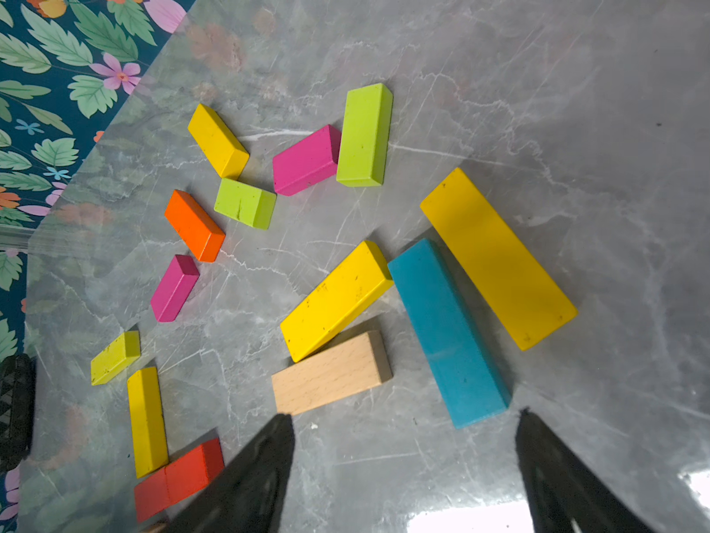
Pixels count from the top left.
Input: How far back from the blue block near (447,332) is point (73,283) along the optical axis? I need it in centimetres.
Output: About 37.0 cm.
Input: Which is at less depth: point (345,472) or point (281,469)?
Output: Point (281,469).
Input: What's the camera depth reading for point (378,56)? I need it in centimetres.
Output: About 21.2 cm.
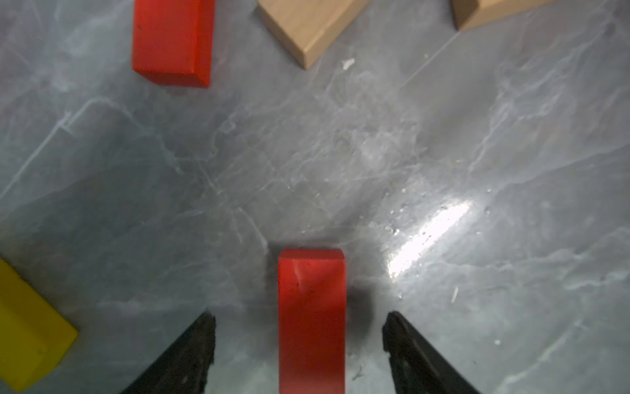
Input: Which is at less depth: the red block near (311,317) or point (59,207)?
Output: The red block near (311,317).
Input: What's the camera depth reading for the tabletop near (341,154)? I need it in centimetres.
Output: About 10.6 cm.
